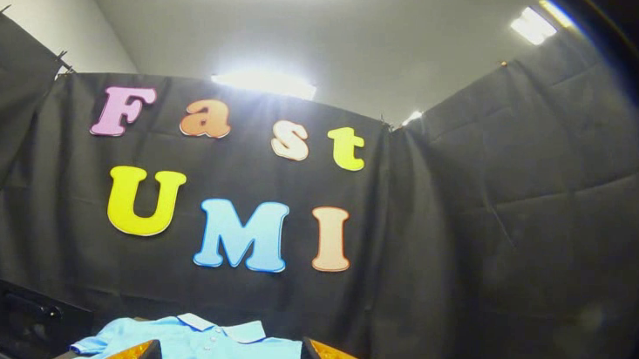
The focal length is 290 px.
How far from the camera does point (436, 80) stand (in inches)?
100.24

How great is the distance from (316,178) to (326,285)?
1.714 ft

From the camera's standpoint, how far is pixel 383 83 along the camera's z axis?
2.683 meters

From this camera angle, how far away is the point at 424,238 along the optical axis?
105.1 cm

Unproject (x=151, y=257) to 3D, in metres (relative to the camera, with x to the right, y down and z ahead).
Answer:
(-0.618, 0.321, 0.887)

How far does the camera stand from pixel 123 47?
6.178ft

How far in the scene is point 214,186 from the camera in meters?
1.092

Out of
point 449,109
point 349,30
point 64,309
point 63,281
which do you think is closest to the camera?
point 64,309

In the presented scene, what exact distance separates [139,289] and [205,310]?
26.9cm

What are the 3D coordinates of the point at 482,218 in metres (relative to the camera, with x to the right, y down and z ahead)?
(0.578, 0.113, 0.870)

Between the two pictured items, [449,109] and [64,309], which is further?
[449,109]

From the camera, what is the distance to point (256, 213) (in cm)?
109.8

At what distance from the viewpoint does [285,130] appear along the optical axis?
132.8 cm

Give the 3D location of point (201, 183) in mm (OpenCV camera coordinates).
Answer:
(-468, 9, 1082)

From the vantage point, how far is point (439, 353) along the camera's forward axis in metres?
0.753

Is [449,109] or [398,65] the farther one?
[398,65]

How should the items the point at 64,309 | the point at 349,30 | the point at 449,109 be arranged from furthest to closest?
the point at 349,30 → the point at 449,109 → the point at 64,309

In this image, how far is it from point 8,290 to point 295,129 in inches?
51.55

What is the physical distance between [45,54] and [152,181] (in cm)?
103.3

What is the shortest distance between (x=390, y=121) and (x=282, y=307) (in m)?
1.353

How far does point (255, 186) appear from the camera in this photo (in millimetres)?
1150

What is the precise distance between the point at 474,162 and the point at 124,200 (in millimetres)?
1361
